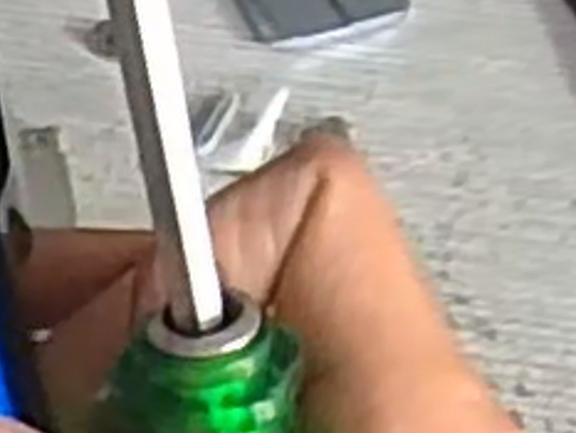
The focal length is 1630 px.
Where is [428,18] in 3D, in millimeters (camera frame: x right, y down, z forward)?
(31, -45, 377)

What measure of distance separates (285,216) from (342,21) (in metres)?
0.155

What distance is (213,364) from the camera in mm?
199

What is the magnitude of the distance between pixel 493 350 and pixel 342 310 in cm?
11.4

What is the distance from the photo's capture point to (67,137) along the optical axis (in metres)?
0.346

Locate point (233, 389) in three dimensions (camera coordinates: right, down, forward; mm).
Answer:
(-7, 21, 200)

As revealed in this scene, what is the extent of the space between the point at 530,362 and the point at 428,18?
0.091 metres

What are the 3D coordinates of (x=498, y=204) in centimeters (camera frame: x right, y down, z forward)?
(4.4, -0.2, 34.8)

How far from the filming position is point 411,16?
37.6cm

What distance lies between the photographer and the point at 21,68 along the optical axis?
0.354m

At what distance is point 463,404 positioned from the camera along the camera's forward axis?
21.4 centimetres

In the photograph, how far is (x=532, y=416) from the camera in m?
0.318

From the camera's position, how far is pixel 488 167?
0.355m

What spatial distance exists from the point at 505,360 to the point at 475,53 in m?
0.080

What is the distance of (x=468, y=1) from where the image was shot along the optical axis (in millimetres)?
381

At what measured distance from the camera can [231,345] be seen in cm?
20.0
